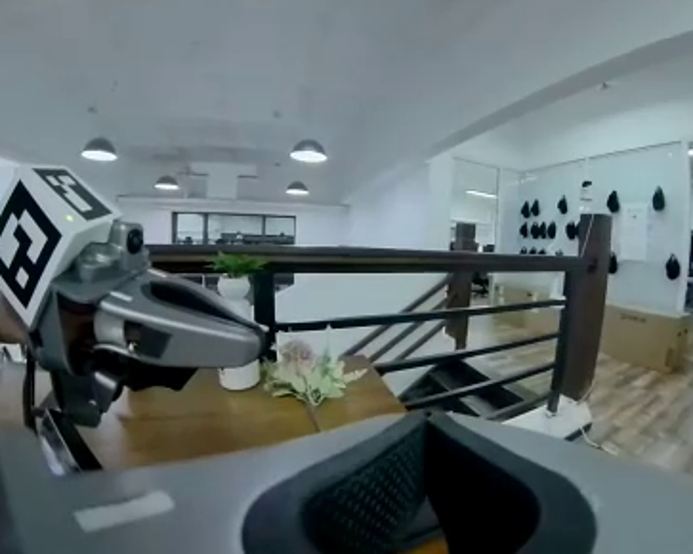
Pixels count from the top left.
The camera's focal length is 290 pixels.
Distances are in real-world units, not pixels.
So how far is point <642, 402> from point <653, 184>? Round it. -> 2.4 metres
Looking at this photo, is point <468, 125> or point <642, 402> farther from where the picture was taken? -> point <468, 125>
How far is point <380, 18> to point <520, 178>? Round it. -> 3.1 metres
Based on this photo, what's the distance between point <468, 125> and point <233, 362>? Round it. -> 2.7 metres
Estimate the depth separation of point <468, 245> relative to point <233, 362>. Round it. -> 2.3 metres
